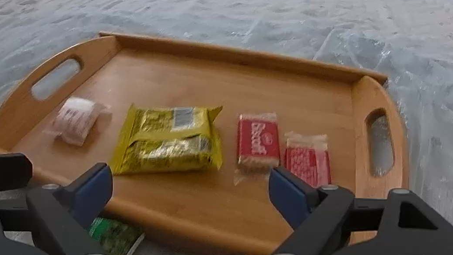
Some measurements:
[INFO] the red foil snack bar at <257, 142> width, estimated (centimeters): 3
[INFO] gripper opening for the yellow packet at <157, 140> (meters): 0.08
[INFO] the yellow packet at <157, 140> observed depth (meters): 0.26
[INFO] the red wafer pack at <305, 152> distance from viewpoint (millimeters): 247
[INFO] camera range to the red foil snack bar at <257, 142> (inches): 10
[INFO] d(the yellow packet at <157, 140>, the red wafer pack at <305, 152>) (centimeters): 12
